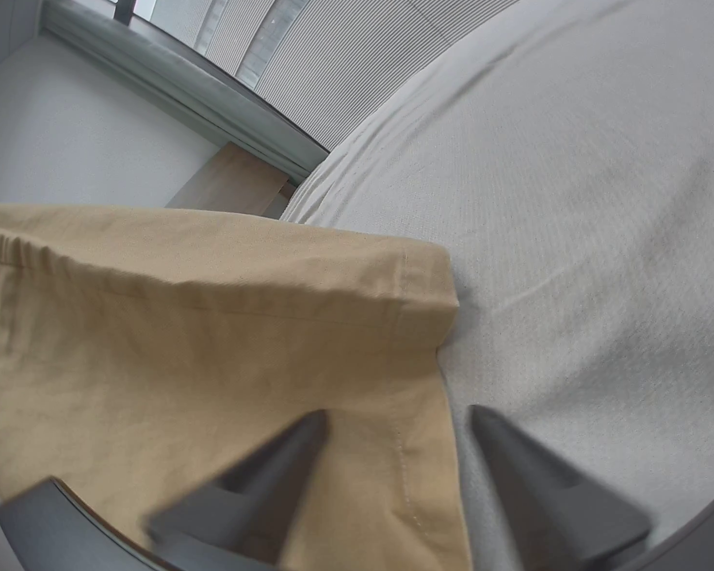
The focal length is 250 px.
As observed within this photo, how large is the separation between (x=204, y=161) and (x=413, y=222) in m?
1.407

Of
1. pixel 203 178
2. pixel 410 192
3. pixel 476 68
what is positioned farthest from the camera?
pixel 203 178

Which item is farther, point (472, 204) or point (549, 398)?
point (472, 204)

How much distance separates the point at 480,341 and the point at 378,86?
3.965 ft

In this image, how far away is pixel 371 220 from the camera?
25.0 centimetres

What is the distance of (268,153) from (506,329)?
1.392m

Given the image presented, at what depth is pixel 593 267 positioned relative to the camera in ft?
0.208

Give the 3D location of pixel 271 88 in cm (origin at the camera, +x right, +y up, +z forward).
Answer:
(-45.4, 95.5, 102.8)

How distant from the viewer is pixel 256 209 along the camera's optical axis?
116.0 centimetres

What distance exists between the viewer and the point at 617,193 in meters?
0.062

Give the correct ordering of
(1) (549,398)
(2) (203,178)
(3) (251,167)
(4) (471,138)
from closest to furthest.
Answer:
(1) (549,398) < (4) (471,138) < (2) (203,178) < (3) (251,167)

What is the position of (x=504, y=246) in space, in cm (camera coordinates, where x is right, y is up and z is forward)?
(6.7, 1.8, 10.2)

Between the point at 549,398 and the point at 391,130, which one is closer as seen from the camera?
the point at 549,398

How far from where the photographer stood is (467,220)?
0.132m

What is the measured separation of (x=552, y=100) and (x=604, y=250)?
13.4 cm

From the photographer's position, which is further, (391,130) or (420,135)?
(391,130)

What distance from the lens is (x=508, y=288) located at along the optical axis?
91 mm

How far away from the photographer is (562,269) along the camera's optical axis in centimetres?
7.3

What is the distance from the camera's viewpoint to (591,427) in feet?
0.147

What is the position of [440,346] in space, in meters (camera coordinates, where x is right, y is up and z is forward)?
(0.040, -0.030, 0.115)

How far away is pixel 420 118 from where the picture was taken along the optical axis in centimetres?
30.3

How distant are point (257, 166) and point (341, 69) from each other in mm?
639

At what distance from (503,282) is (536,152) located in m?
0.086
